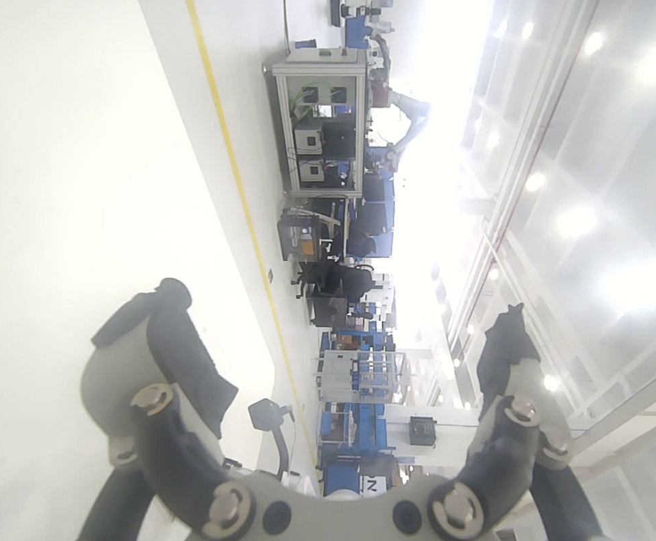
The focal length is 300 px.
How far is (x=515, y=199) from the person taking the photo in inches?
216.72

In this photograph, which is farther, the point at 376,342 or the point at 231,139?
the point at 376,342

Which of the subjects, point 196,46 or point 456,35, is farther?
point 456,35

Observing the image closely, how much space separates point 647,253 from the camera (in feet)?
10.13

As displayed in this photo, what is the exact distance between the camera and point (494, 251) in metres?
6.01

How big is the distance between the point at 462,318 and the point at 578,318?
2.63 meters

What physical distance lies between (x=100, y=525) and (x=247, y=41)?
2.93m

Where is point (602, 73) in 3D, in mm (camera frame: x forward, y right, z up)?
(3954, 3580, 2509)

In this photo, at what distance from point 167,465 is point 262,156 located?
2969mm

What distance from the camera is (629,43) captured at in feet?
11.74

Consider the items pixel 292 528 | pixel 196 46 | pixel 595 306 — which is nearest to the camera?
pixel 292 528

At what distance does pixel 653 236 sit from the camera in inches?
121.12

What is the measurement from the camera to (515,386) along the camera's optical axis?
0.09 metres

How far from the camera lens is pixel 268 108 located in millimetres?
2981

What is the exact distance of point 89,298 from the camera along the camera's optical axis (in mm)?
307

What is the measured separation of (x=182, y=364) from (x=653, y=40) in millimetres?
5300

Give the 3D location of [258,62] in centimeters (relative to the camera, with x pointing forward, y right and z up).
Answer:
(268.9, -53.0, 163.6)

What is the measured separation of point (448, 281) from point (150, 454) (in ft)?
24.23

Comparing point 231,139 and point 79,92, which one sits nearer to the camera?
point 79,92

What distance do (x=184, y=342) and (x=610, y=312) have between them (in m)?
5.11

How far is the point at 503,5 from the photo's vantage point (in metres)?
5.72

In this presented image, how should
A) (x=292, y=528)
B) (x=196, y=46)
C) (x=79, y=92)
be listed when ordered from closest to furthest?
(x=292, y=528) < (x=79, y=92) < (x=196, y=46)

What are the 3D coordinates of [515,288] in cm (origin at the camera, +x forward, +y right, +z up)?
(544.2, 356.4, -37.5)
